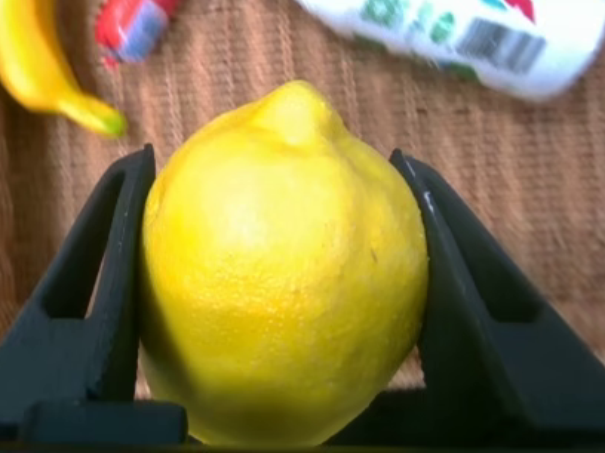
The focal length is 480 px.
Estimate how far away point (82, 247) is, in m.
0.10
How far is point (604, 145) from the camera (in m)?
0.23
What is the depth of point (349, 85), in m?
0.24
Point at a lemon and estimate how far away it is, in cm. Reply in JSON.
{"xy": [285, 258], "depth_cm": 8.6}
